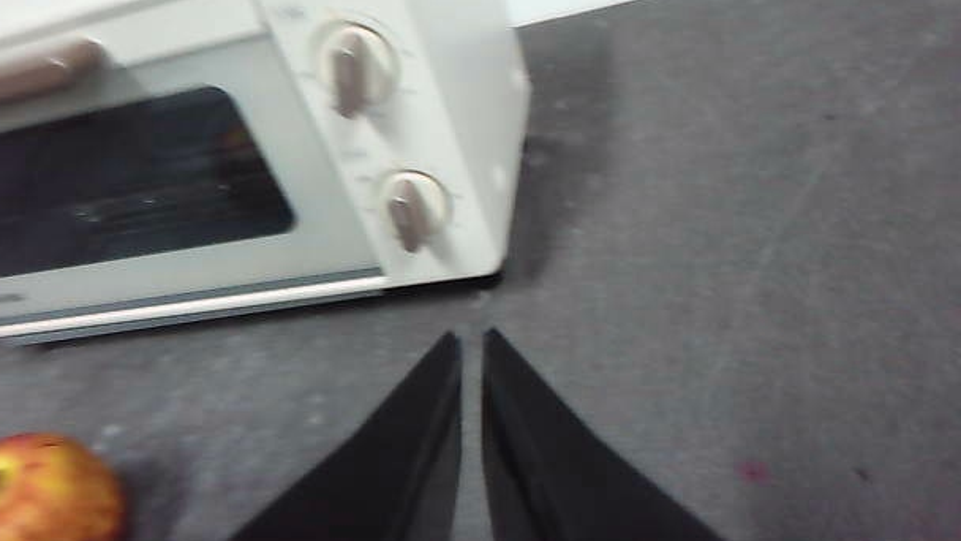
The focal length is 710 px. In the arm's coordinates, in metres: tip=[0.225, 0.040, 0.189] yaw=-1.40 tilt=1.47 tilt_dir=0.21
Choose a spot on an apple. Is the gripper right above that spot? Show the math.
Apple: at (33, 497)
Going straight down, the gripper lands: below the picture
Offset right in the picture ≈ -0.215 m
Offset up in the picture ≈ 0.099 m
Picture right, in the arm's axes = (cos(yaw), sin(yaw)) = (cos(-1.40), sin(-1.40)) = (0.170, -0.985)
Picture up, in the arm's axes = (-sin(yaw), cos(yaw)) = (0.985, 0.170)
Move = offset right · picture right + offset up · picture up = -0.215 · (0.170, -0.985) + 0.099 · (0.985, 0.170) = (0.061, 0.229) m
New position = tip + move = (0.225, 0.040) + (0.061, 0.229) = (0.286, 0.269) m
Length of the move = √(0.061² + 0.229²) = 0.237 m
Lined up (within 0.02 m)? 0.237 ≥ 0.02, so no
